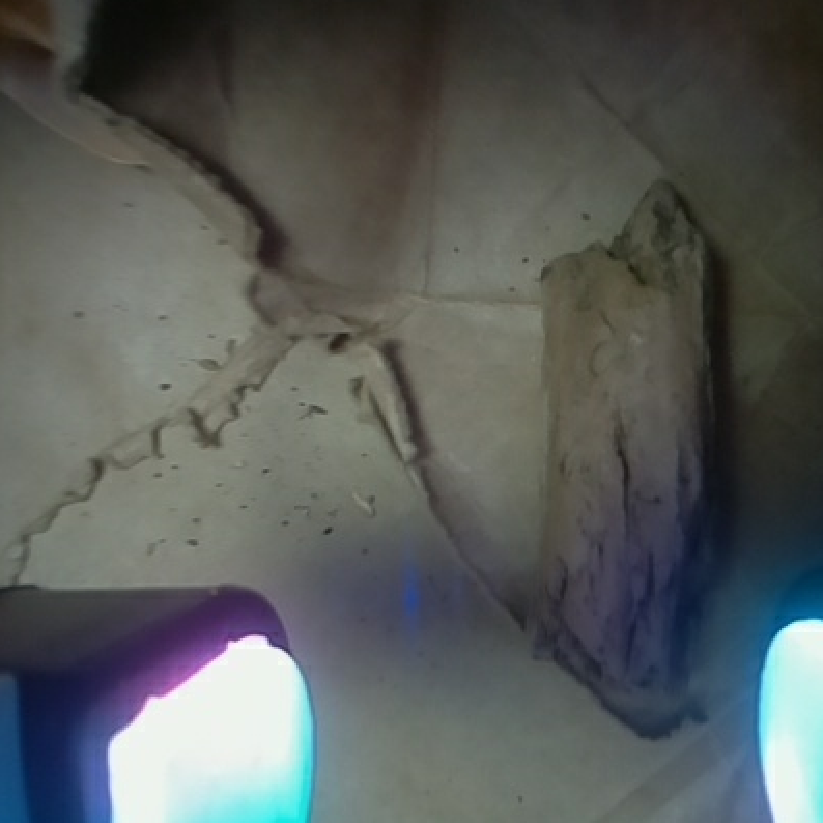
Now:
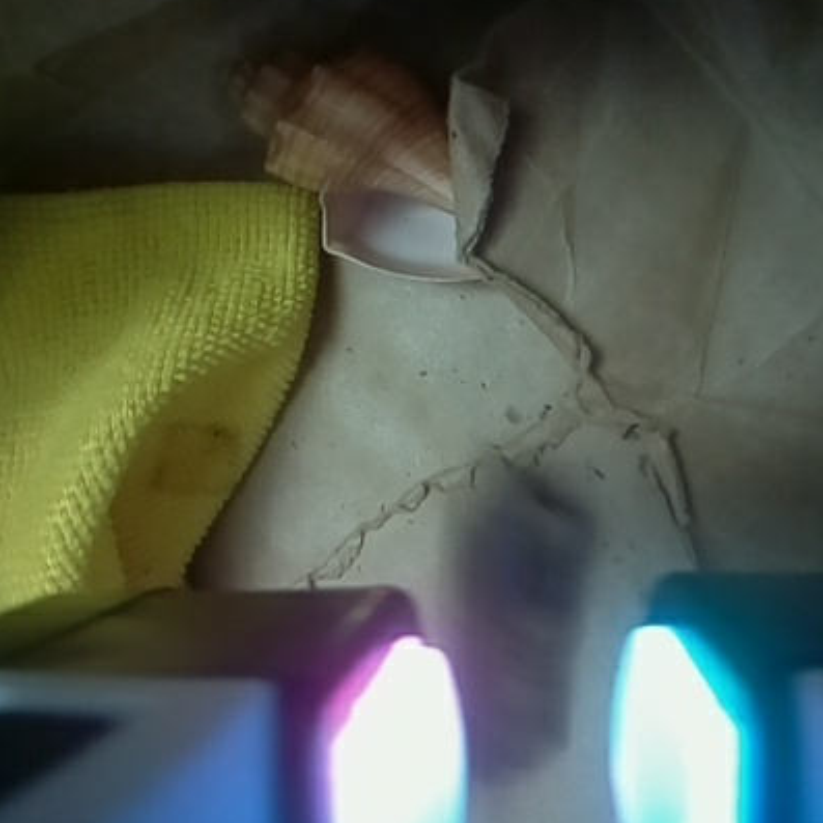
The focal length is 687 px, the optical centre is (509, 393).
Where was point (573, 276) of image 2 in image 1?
[237, 148]
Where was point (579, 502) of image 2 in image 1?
[296, 456]
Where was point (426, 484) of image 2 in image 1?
[97, 460]
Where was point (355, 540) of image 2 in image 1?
[16, 549]
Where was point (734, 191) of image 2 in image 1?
[440, 33]
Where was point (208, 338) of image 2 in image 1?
out of view
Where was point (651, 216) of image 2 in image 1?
[337, 69]
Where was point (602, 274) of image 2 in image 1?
[278, 145]
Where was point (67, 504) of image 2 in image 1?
out of view
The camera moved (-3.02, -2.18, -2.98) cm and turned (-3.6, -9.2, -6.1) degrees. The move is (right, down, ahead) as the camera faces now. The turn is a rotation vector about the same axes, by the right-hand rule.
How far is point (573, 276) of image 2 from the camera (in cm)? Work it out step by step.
Same point in image 1: (237, 148)
Lens distortion: small
Corrected for the turn = (237, 148) rotated by (3.6, 9.2, 6.1) degrees = (381, 89)
Disparity in x = 381 - 573 = -192 px
Pixels from centre = 381 - 509 = -128 px
Depth = (focal length * move right - pixels from centre * move ahead) / disparity = (687 * (-3.02) - (-128) * (-2.98)) / (-192) = (-2074.74 - 381.44) / (-192) = -2456.18 / (-192) = 12.8 cm
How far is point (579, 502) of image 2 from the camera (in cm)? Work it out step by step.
Same point in image 1: (296, 456)
Lens distortion: small
Corrected for the turn = (296, 456) rotated by (3.6, 9.2, 6.1) degrees = (409, 395)
Disparity in x = 409 - 579 = -170 px
Pixels from centre = 409 - 509 = -100 px
Depth = (focal length * move right - pixels from centre * move ahead) / disparity = (687 * (-3.02) - (-100) * (-2.98)) / (-170) = (-2074.74 - 298) / (-170) = -2372.74 / (-170) = 14.0 cm
